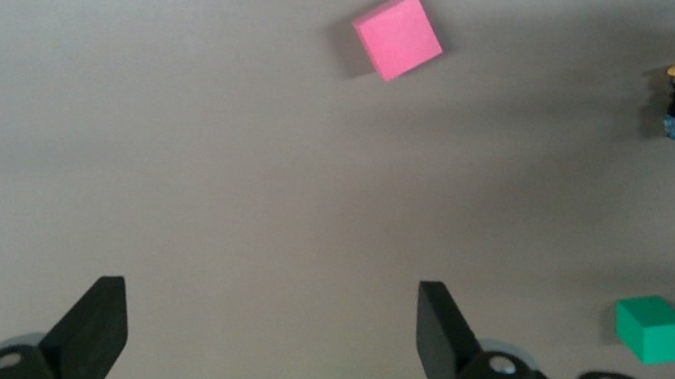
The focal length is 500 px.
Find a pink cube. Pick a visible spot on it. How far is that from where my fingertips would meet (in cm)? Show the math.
Where the fingertips would meet: pixel (272, 308), depth: about 16.4 cm
Pink cube: pixel (397, 37), depth: about 45.6 cm
Ahead = object depth - fingertip depth = 45.6 - 16.4 = 29.2 cm
Right of the fingertips: about 9.7 cm
Down from the fingertips: about -13.8 cm
Straight-line distance = sqrt(ahead^2 + right^2 + down^2) = sqrt(29.2^2 + 9.7^2 + (-13.8)^2) = 33.7 cm
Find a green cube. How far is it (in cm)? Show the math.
Pixel: (651, 327)
Edges: (652, 296), (652, 362)
Span in the image = 362 - 296 = 66 px
Physical span: about 7.4 cm
Distance = focal length * physical span / span in the image = 500 * 7.4 / 66 = 56.1 cm
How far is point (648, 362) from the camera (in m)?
0.556
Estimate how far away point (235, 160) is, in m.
0.549
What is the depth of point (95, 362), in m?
0.129
